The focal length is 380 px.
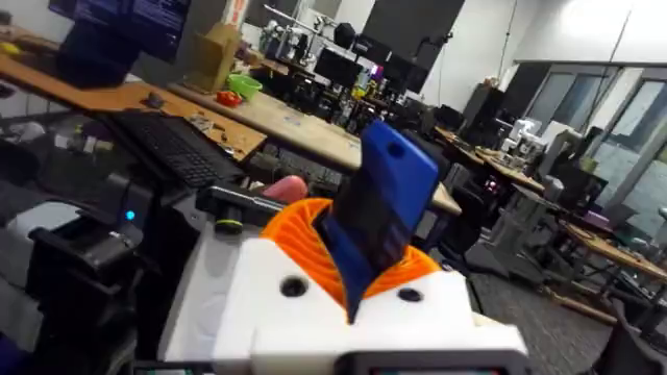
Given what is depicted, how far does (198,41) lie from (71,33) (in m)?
0.627

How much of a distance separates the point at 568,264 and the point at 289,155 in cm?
307.7

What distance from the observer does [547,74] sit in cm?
636.8

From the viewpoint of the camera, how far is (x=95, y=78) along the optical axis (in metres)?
1.618

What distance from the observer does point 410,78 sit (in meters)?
5.491

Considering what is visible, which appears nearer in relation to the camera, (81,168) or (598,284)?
(81,168)

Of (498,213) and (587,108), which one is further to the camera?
(587,108)

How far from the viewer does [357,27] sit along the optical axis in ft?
20.791

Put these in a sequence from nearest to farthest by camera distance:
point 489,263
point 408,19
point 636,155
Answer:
point 489,263, point 636,155, point 408,19

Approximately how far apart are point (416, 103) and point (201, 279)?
236.07 inches

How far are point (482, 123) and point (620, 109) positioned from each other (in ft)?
5.942

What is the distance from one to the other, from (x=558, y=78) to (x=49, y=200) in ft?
23.894

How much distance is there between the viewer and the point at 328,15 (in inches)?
246.94

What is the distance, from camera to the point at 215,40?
221.0cm

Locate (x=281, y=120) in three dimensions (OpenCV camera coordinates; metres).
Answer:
(-0.351, -0.386, 2.377)

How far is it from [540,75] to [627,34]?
132.0cm

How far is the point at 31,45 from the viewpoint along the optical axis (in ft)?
5.394

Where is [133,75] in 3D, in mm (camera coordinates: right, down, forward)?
(-1005, -526, 1873)

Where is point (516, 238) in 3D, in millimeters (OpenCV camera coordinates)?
(1776, 559, 3797)

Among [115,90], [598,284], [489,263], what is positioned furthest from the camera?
[598,284]

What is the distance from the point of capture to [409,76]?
212.93 inches

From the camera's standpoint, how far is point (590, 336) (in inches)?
117.09

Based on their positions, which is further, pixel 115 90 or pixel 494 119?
pixel 494 119
